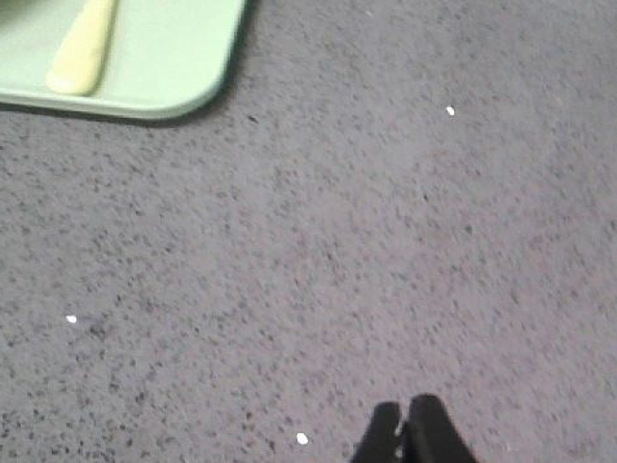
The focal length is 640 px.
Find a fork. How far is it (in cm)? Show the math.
Position in the image: (86, 39)
Opposite edges: (70, 28), (108, 42)
Size in pixels = sqrt((108 - 70)**2 + (42 - 28)**2) = 40 px
Real size ~ 2.3 cm
Distance from the camera = focal length * real size / size in pixels = 640 * 2.3 / 40 = 36.8 cm
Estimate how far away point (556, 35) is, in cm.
39.2
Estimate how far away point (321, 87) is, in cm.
34.7
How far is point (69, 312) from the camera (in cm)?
25.9
